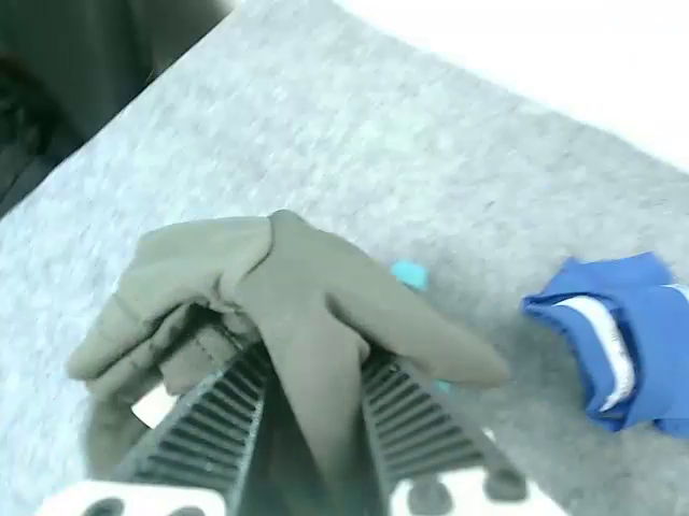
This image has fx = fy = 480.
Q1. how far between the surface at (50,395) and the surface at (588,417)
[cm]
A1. ~37.3 centimeters

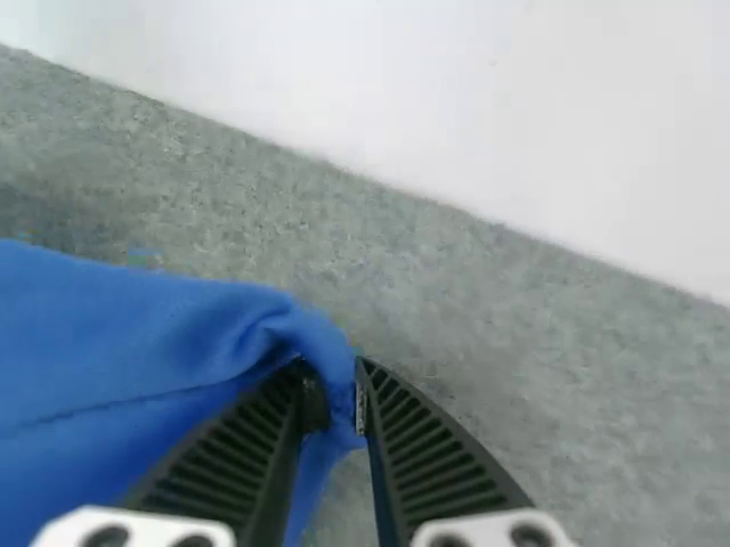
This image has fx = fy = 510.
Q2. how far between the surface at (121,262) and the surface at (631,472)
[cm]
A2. ~33.1 centimeters

